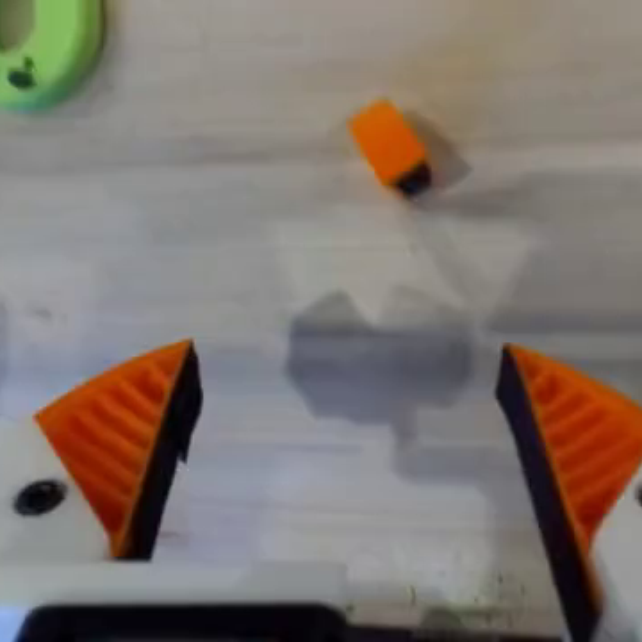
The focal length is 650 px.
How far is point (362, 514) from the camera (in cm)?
34.5
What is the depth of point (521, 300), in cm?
31.8
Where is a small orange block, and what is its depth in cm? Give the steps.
Location: (393, 148)
Endpoints: (371, 165), (417, 134)
Apparent span = √((417 - 371)² + (165 - 134)²) = 55 px
Physical span ≈ 2.0 cm
Distance from the camera = focal length × physical span / apparent span = 650 × 2.0 / 55 = 23.6 cm
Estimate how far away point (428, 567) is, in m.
0.343
